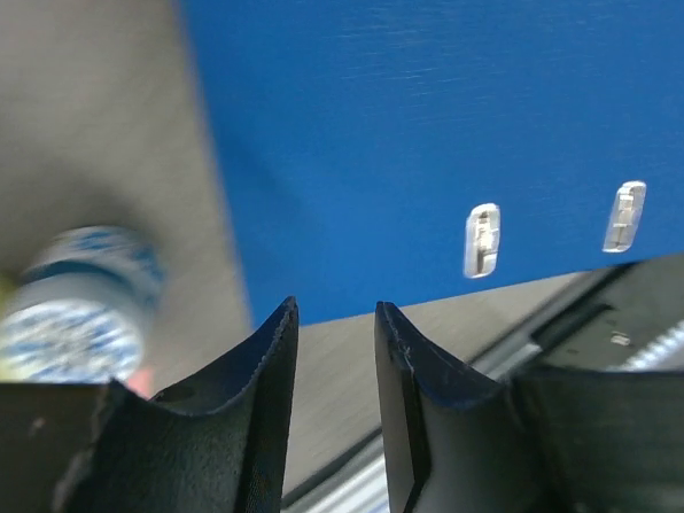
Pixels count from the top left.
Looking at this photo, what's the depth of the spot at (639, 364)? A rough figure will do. 422 millimeters
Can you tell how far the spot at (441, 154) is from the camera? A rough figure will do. 190 millimeters
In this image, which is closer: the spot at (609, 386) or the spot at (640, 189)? the spot at (609, 386)
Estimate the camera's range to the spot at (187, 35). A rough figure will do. 148 millimeters
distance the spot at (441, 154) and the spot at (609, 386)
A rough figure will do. 165 millimeters
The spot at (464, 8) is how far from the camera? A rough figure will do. 165 millimeters
